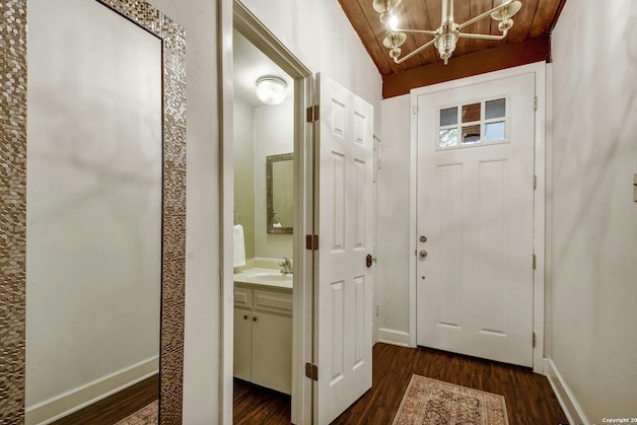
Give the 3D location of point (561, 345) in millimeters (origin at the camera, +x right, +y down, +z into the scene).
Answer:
(1719, 940, 2066)

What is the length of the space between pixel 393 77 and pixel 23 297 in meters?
3.25

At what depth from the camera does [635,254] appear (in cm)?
117

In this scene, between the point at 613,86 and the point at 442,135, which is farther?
the point at 442,135

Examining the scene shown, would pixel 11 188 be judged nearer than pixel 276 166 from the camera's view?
Yes

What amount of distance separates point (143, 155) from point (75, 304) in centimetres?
42

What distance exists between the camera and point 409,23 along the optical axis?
231 cm

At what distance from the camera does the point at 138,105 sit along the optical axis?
851mm

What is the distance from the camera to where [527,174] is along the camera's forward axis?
2.47 meters

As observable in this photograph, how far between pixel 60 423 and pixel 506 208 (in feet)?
9.65

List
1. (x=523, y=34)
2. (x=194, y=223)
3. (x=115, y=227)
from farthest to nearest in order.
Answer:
(x=523, y=34)
(x=194, y=223)
(x=115, y=227)

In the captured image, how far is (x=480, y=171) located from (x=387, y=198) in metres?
0.87

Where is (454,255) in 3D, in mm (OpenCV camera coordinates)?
(1268, 396, 2724)

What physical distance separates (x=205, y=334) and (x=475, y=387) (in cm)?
209

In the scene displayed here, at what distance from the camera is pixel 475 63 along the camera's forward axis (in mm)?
2727

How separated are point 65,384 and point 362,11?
260cm

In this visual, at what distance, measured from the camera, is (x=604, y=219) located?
1.45 metres

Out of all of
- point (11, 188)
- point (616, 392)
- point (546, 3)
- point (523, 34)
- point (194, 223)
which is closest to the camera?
point (11, 188)

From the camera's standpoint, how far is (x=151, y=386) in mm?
875

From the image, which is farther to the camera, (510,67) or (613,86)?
(510,67)

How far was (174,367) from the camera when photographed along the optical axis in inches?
37.1

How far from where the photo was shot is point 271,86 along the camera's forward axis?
2.53 meters

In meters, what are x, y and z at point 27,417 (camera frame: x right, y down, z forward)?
(-0.62, 0.44, 0.63)
